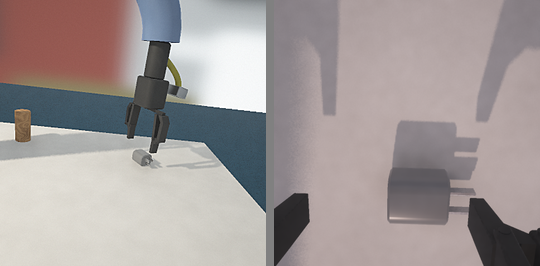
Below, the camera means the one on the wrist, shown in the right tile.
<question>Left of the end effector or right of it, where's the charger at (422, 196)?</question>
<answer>Right</answer>
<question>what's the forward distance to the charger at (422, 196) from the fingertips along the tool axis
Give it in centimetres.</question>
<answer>~1.1 cm</answer>
